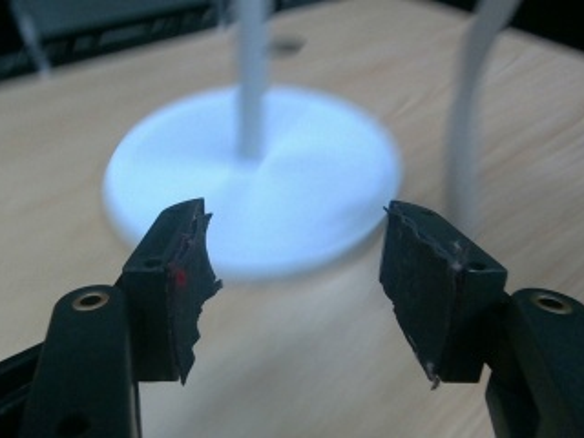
How far back from the lens is the spot at pixel (28, 86)?
[A] 185 mm [B] 90 mm [C] 382 mm [D] 43 mm

C

When you look at this photo, can you tell me which of the two, the spot at pixel (159, 391) or the spot at pixel (561, 312), is positioned farther away from the camera that took it?
[A] the spot at pixel (561, 312) [B] the spot at pixel (159, 391)

B

Range to the spot at pixel (325, 316)?
[A] 368 mm [B] 216 mm

B

